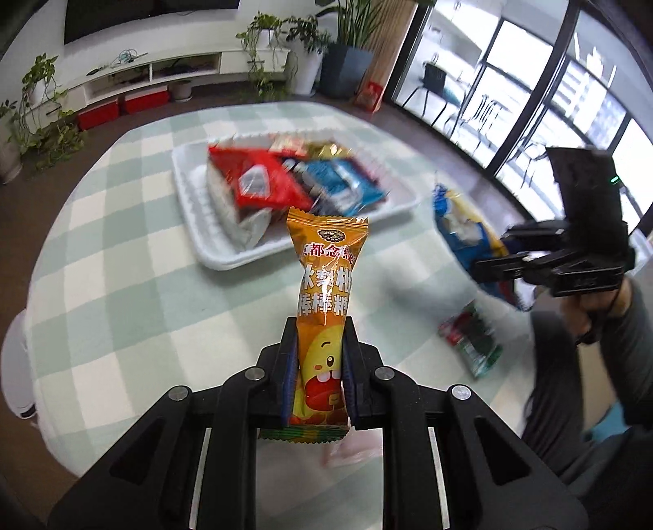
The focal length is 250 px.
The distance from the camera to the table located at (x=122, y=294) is 18.0 cm.
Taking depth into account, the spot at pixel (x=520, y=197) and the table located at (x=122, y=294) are 275.0 cm apart.
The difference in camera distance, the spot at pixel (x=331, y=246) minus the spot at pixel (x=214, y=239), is -11.4 cm.
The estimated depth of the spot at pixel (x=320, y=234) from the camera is 12.7 cm.
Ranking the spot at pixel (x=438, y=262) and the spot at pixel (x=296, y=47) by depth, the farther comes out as the spot at pixel (x=296, y=47).
